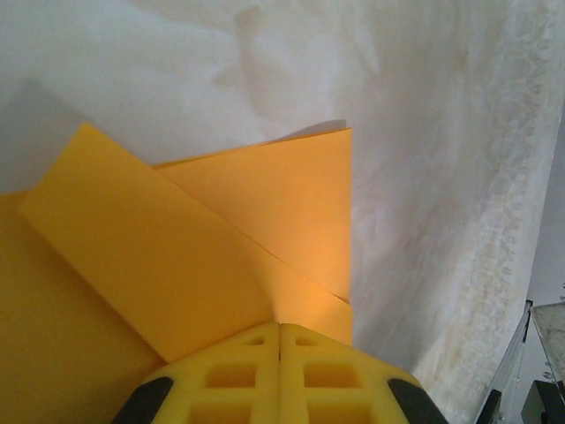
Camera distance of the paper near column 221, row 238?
The paper near column 221, row 238 has a depth from the camera of 73 mm.
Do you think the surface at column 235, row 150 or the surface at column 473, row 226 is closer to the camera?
Comparing how far the surface at column 235, row 150 and the surface at column 473, row 226 are from the camera, the nearer is the surface at column 235, row 150.
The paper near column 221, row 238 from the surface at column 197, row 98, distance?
The vector from the paper near column 221, row 238 to the surface at column 197, row 98 has a length of 28 mm.
